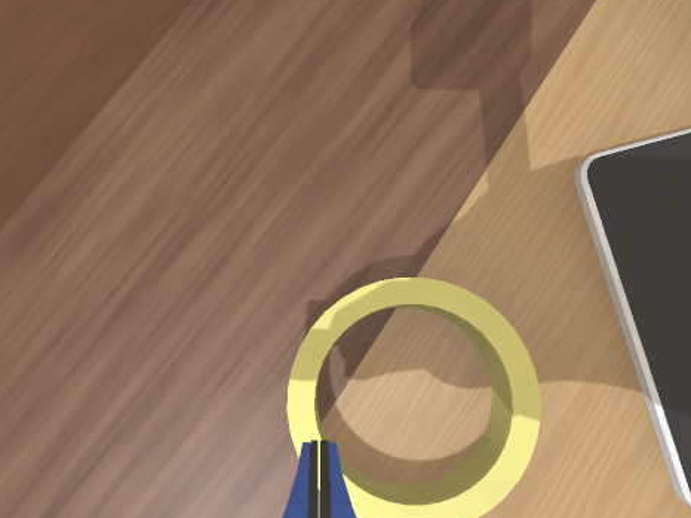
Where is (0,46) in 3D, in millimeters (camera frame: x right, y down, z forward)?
(-247, -151, 338)

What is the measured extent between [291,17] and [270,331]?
149 millimetres

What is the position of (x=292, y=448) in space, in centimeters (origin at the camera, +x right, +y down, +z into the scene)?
(-2.3, 8.3, 20.0)

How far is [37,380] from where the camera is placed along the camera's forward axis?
20.1cm

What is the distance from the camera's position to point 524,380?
18.2 cm

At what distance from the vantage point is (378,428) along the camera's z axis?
0.20 m

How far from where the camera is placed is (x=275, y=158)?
8.67 inches

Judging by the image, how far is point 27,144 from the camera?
40.9cm

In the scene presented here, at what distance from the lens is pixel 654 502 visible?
0.652 feet

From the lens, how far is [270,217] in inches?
8.49

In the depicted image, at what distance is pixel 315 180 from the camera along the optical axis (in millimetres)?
219

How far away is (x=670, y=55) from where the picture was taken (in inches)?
9.10

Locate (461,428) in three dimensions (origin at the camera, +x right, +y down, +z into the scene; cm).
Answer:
(5.0, 7.3, 20.1)
